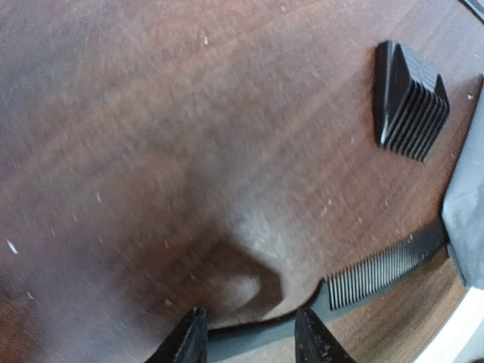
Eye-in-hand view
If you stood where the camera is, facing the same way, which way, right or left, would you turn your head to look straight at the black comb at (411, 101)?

right

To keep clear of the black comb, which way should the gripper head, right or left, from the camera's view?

left

